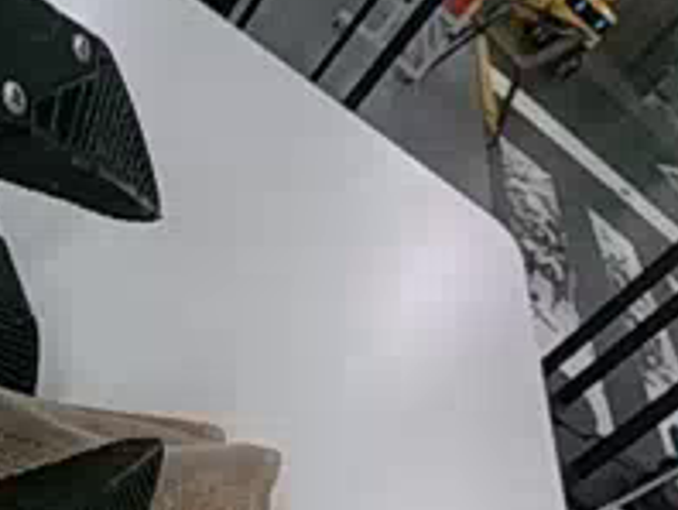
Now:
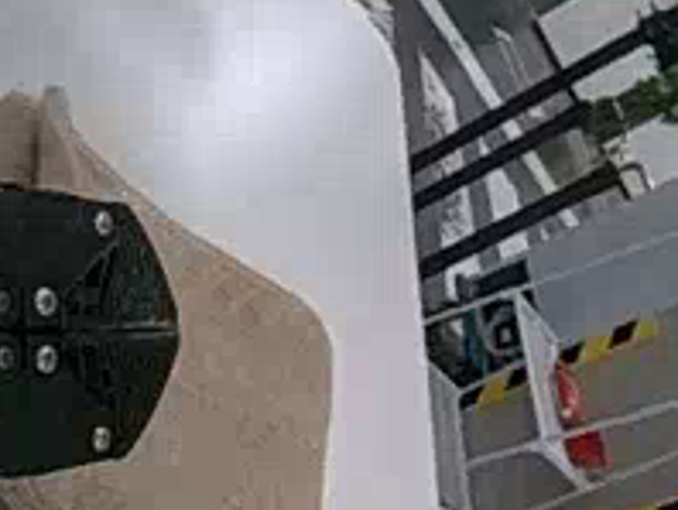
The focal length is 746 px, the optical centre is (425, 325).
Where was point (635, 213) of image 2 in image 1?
out of view
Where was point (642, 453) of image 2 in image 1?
out of view
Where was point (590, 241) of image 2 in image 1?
out of view
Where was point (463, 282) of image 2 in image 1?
out of view
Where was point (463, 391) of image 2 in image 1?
out of view
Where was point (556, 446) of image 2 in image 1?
out of view
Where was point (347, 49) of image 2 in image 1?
[445, 245]
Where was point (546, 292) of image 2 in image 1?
out of view
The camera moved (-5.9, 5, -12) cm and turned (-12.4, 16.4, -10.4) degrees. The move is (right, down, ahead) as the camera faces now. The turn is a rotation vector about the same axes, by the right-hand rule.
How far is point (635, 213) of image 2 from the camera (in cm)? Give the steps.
Same point in image 1: out of view, so can't triangulate
Depth ≈ 263.4 cm
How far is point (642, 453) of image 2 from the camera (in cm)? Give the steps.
Same point in image 1: out of view, so can't triangulate
Depth ≈ 209.6 cm
